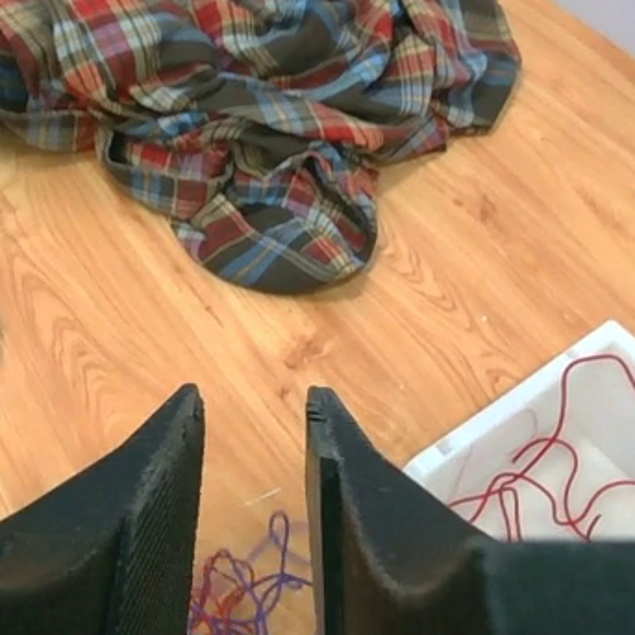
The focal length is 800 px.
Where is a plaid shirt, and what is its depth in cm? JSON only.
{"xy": [245, 86], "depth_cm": 52.5}
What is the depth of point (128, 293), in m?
0.506
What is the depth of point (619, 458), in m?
0.431
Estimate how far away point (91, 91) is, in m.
0.519
